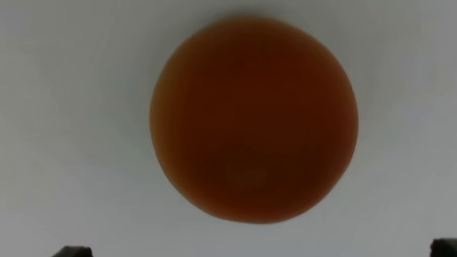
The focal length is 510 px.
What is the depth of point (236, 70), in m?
0.140
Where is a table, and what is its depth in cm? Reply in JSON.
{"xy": [53, 55], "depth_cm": 17.1}
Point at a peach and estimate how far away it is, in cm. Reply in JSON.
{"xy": [254, 119], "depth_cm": 14.0}
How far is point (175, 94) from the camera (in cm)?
14.9
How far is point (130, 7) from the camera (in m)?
0.169
